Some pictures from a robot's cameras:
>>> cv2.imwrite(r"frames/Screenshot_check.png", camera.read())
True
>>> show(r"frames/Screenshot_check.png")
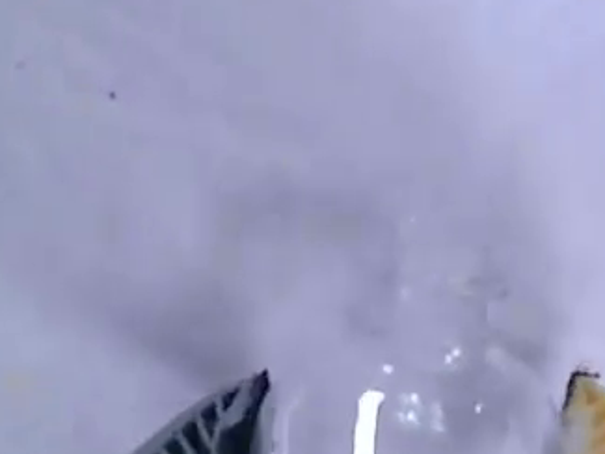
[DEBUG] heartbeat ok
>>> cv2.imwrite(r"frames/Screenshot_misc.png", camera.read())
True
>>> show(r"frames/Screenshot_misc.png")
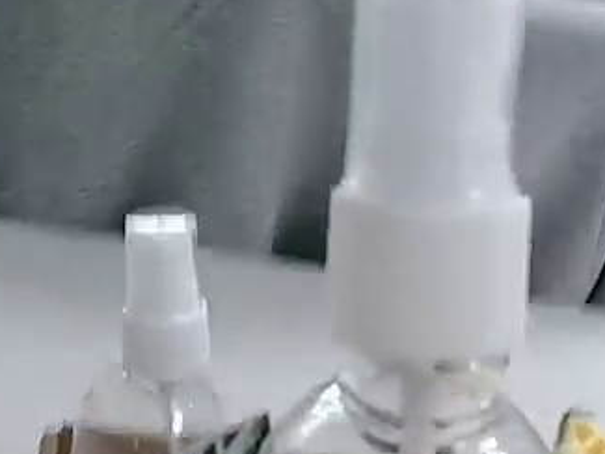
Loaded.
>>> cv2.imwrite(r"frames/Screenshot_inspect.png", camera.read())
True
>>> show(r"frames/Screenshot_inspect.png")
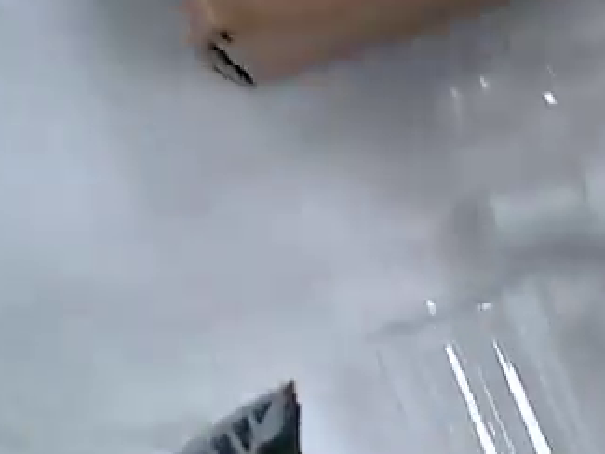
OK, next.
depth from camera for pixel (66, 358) 22.0 cm.
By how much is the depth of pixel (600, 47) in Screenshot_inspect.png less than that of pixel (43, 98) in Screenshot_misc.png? 24.0 cm.
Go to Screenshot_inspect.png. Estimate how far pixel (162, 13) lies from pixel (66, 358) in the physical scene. 9.1 cm.
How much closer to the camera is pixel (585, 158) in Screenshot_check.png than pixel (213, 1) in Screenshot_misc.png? 30.0 cm.
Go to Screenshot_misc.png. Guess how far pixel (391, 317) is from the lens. 9.4 cm.
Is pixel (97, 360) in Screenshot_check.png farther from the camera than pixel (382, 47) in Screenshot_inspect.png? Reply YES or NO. NO.
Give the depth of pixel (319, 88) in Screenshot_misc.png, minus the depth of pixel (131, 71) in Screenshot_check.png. 33.3 cm.
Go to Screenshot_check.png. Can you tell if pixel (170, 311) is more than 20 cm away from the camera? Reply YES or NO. NO.
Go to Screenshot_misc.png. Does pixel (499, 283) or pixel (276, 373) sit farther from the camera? Pixel (276, 373).
